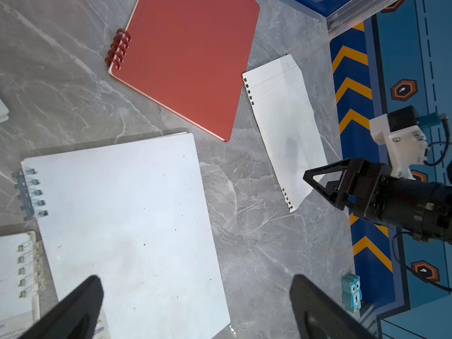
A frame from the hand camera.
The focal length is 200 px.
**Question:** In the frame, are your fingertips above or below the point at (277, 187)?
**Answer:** Below

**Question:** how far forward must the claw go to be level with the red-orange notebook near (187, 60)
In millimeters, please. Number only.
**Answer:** 257

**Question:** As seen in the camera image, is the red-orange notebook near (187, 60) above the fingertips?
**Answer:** Yes

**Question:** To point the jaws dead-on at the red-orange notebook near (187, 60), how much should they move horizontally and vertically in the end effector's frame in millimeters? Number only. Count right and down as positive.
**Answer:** (-15, -96)

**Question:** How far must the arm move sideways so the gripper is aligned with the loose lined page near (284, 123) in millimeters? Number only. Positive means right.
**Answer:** 170

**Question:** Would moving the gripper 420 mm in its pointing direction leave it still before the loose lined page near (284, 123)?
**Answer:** No

